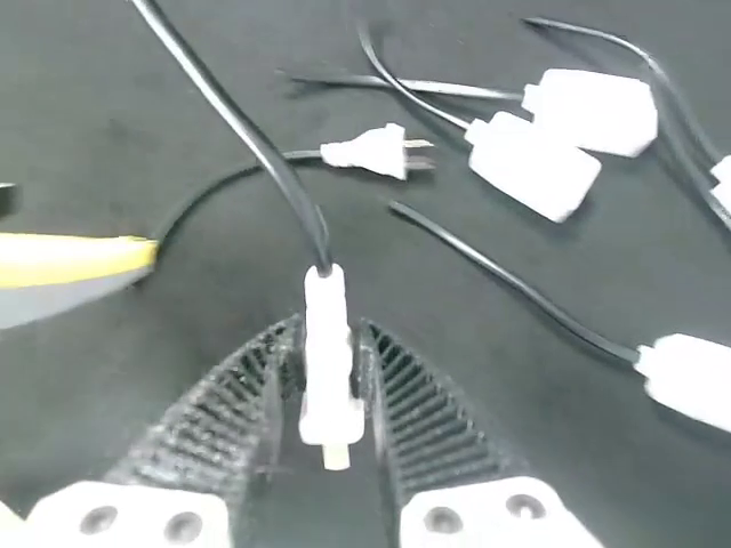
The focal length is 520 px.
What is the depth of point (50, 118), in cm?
29.7
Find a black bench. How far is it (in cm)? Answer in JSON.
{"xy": [104, 114], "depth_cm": 29.4}
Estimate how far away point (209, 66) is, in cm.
29.5
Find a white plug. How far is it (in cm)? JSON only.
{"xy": [328, 365], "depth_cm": 12.4}
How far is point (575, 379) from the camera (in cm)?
23.2
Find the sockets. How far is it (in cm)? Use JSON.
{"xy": [531, 170], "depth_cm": 24.1}
